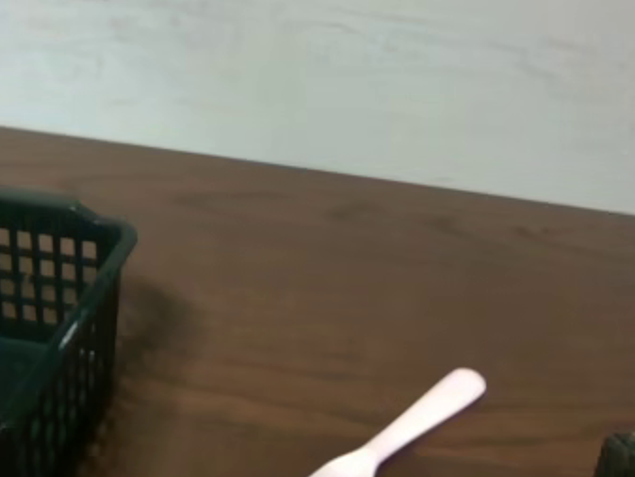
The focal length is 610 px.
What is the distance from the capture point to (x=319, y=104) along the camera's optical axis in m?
0.59

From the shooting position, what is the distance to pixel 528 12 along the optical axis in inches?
21.07

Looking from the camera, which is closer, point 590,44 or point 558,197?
point 590,44

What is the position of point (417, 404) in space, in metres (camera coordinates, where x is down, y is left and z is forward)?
(0.094, -0.057, 0.347)

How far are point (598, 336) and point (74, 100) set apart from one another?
0.52 m

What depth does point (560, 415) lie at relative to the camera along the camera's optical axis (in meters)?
0.35

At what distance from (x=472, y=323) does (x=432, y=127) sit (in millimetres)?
236

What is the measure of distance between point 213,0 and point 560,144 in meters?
0.35

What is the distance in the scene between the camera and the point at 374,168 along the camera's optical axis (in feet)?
2.02

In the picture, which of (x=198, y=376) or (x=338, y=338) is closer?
(x=198, y=376)

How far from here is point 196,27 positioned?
0.56 metres

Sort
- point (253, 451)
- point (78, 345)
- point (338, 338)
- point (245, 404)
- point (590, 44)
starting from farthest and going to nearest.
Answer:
point (590, 44), point (338, 338), point (245, 404), point (253, 451), point (78, 345)

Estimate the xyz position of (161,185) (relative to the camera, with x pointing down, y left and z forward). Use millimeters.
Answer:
(-47, 141, 547)

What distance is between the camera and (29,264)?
0.33 meters

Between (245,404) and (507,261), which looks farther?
(507,261)

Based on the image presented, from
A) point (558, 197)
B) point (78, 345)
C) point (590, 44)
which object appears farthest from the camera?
point (558, 197)

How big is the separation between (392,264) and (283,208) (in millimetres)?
115

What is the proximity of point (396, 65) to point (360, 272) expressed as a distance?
0.22 metres

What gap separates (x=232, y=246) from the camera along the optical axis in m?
0.47

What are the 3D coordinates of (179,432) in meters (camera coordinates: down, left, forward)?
(0.099, 0.070, 0.308)

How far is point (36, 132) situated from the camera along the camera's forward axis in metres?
0.61

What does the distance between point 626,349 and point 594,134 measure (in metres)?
0.24

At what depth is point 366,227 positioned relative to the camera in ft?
1.73
